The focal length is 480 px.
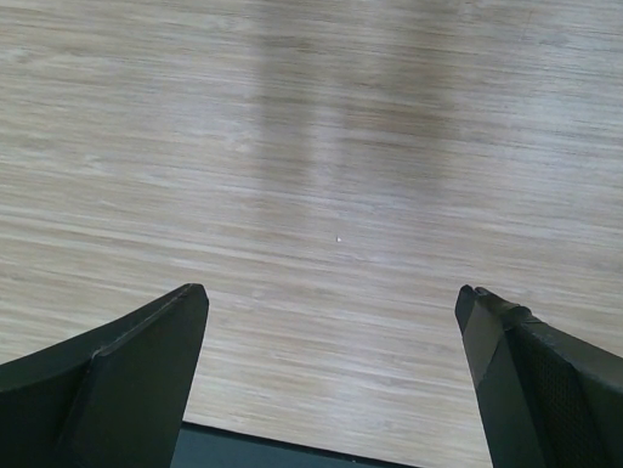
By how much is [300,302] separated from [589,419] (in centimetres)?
18.6

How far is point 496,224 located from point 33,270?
254 millimetres

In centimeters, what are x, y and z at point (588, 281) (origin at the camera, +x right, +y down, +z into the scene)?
(12.9, 2.2, 21.3)

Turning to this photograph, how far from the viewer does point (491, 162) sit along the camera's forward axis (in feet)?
0.66

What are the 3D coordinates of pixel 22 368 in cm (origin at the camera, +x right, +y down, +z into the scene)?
(-4.9, 2.3, 8.2)

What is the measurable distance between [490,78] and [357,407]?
0.19 m

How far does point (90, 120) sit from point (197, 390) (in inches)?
6.56

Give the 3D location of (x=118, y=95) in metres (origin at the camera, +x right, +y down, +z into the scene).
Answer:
(-0.088, -0.063, 0.223)

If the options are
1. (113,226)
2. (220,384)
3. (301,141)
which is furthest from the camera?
(220,384)

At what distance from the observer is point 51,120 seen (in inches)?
9.29

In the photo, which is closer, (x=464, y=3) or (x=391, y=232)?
(x=464, y=3)

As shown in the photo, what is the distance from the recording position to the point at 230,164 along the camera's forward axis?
226 mm

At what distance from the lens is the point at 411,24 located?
18.4 cm

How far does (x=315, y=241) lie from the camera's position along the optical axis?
23.4 cm

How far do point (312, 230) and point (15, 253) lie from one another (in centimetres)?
17.5

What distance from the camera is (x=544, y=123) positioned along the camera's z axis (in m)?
0.19

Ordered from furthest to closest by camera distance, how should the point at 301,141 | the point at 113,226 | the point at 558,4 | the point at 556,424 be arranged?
1. the point at 113,226
2. the point at 301,141
3. the point at 558,4
4. the point at 556,424

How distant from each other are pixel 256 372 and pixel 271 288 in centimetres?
6.0

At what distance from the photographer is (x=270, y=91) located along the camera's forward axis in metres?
0.21

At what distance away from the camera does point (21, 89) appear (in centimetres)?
23.2

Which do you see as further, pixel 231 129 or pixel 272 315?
pixel 272 315

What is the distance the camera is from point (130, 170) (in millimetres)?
239
